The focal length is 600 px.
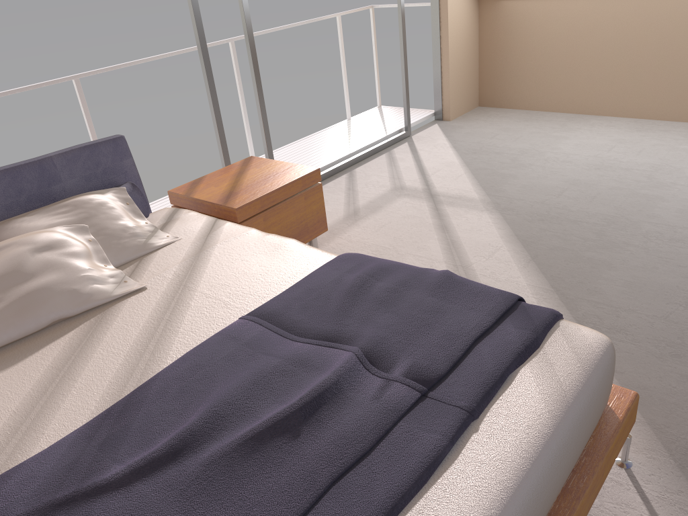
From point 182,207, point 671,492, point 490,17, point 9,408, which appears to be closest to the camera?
point 9,408

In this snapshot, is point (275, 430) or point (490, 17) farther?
point (490, 17)

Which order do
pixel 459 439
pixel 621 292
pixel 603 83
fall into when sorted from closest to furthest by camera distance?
pixel 459 439 → pixel 621 292 → pixel 603 83

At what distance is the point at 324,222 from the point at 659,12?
11.6 feet

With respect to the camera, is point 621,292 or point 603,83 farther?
point 603,83

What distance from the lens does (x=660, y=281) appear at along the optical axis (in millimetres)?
2959

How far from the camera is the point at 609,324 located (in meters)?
2.70

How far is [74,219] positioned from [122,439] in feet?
4.20

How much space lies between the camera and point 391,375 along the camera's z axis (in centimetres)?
160

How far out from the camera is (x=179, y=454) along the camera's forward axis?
1.41m

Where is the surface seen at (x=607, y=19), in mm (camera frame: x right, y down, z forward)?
(2269, -2060, 5140)

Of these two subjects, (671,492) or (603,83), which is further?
(603,83)

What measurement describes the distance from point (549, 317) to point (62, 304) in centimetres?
163

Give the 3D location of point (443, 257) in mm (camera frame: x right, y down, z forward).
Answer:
(572, -2, 3415)

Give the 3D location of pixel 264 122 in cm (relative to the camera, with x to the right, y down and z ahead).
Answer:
(-56, -95, 418)

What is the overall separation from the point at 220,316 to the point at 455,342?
801mm

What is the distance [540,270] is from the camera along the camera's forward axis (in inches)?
125

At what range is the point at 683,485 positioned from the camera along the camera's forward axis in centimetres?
191

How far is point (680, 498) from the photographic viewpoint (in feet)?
6.12

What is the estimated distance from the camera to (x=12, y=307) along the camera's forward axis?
2015 mm

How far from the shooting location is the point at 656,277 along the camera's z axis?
300cm

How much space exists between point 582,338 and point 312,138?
423 centimetres

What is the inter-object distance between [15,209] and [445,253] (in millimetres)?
2196
